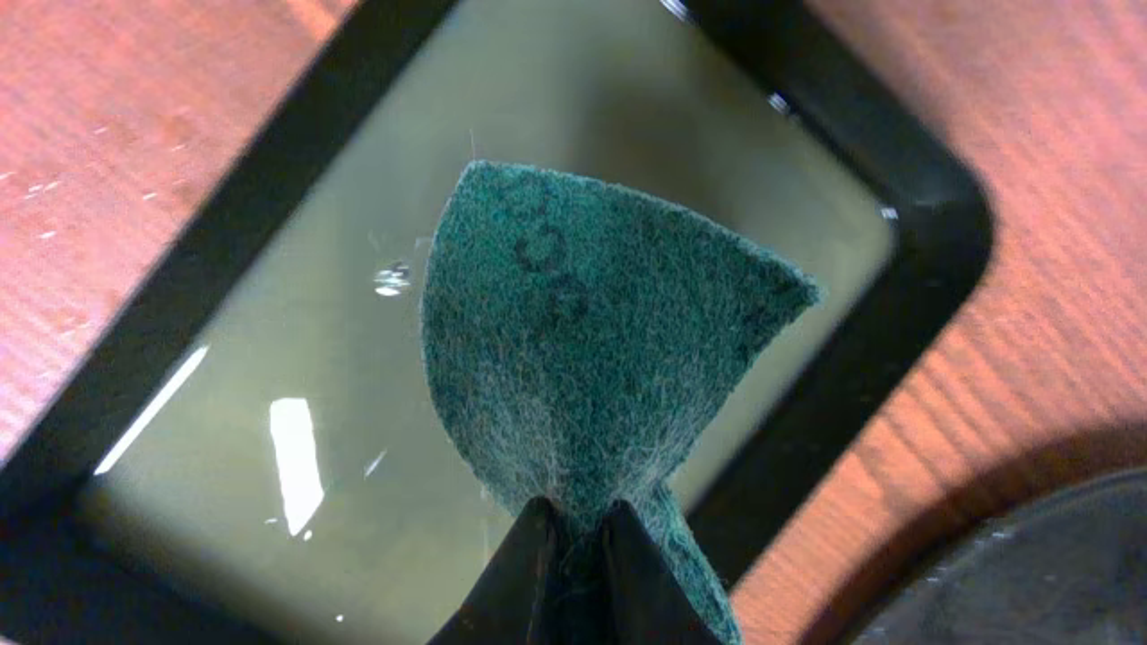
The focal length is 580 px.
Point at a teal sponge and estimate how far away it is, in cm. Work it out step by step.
Pixel: (606, 305)
Edges: (566, 529), (642, 193)
Span in the image = √((642 - 566)² + (529 - 193)²) = 344 px
Physical span ≈ 5.3 cm
Distance = focal length × physical span / span in the image = 580 × 5.3 / 344 = 8.9 cm
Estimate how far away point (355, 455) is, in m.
0.198
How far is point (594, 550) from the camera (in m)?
0.083
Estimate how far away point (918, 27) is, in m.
0.208
